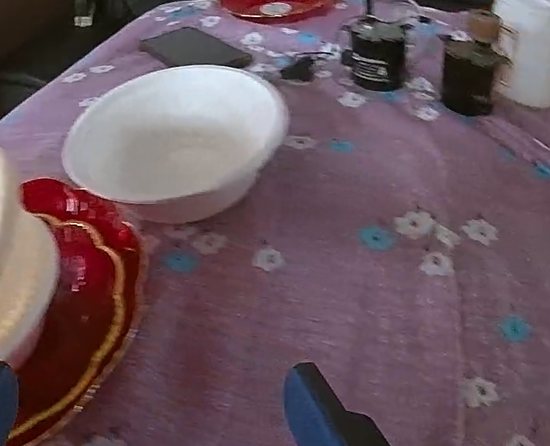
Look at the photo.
* **sensor-to-pixel (290, 195) distance:** 0.315 metres.
* **pixel (372, 183) camera distance:** 0.322 metres.
* **estimated 3D distance, pixel (290, 195) to pixel (380, 279):** 0.090 metres.
* **depth order pixel (531, 114) vs pixel (380, 279) - farther:** Pixel (531, 114).
* **pixel (88, 4) range from camera:** 1.406 metres.
